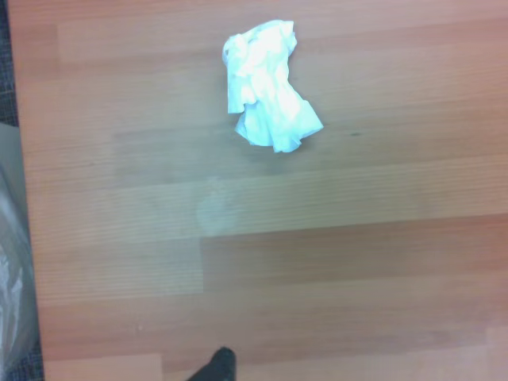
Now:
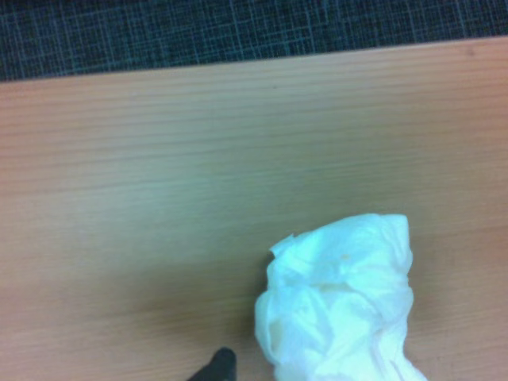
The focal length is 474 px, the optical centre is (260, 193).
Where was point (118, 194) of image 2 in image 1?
[165, 27]
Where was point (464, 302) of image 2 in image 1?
[307, 76]
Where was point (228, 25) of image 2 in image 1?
out of view
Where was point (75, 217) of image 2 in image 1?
[148, 36]
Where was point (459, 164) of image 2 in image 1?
[309, 18]
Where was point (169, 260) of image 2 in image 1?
[184, 54]
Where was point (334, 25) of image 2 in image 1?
out of view
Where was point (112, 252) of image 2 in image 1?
[162, 50]
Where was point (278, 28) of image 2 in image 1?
out of view
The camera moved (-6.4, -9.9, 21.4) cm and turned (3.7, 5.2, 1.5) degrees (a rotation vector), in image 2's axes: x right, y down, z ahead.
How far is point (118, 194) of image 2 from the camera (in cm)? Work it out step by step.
Same point in image 1: (165, 27)
Lens distortion: small
With the camera's turn undone = (165, 27) rotated by (-3.7, -5.2, -1.5) degrees = (118, 60)
Shift in y = 60 - 194 = -134 px
Pixels from centre = 60 - 193 = -133 px
Depth = (focal length * move down - pixels from centre * move ahead) / shift = (474 * (-9.9) - (-133) * 21.4) / (-134) = (-4692.6 - (-2846.2)) / (-134) = -1846.4 / (-134) = 13.8 cm
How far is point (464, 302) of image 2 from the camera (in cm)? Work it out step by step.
Same point in image 1: (307, 76)
Lens distortion: small
With the camera's turn undone = (307, 76) rotated by (-3.7, -5.2, -1.5) degrees = (261, 108)
Shift in x = 261 - 464 = -203 px
Pixels from centre = 261 - 260 = 1 px
Depth = (focal length * move right - pixels from centre * move ahead) / shift = (474 * (-6.4) - 1 * 21.4) / (-203) = (-3033.6 - 21.4) / (-203) = -3055 / (-203) = 15.0 cm
